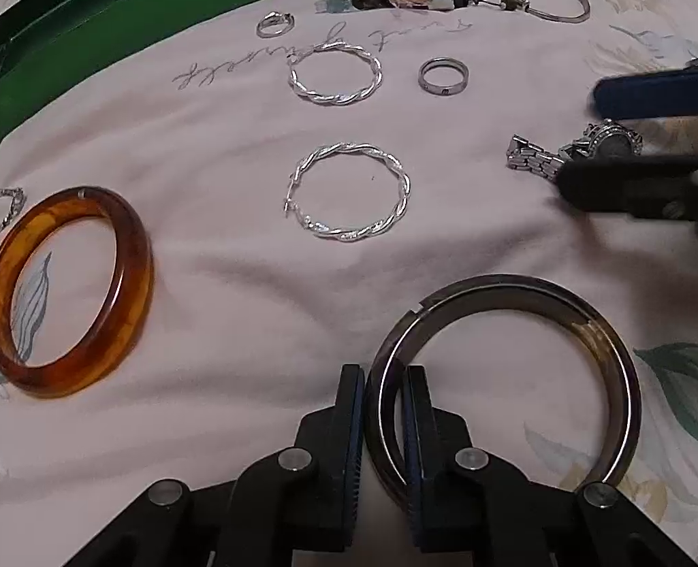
**Along the viewing direction, how far away is the spot at pixel (340, 308) (mm)?**
111 millimetres

**Depth of the spot at pixel (245, 327) from the viewer (mm)?**
110 millimetres

**How far away from the viewer does the spot at pixel (229, 406) sit (mm)?**
100 millimetres

**What's the camera's distance to the spot at pixel (403, 537) (mm)?**
85 millimetres

**For the log: distance between the spot at pixel (174, 115) and the spot at pixel (245, 327) (mm)?**
98 millimetres

**hey which is further back, the spot at pixel (174, 115) or the spot at pixel (159, 321)**
the spot at pixel (174, 115)

**Find the distance between the spot at pixel (60, 444) and the camera. I need it in mm.**
95 millimetres

